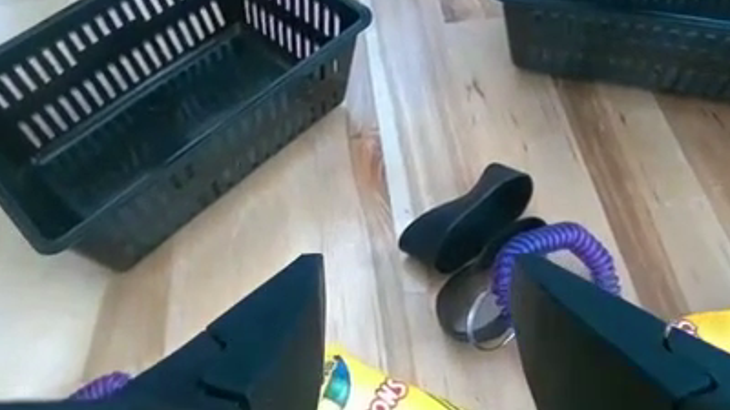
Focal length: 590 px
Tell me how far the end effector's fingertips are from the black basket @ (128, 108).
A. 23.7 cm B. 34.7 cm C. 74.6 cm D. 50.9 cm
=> A
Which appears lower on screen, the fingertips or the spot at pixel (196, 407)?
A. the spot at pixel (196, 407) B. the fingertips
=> A
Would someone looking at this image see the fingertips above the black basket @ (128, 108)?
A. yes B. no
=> B
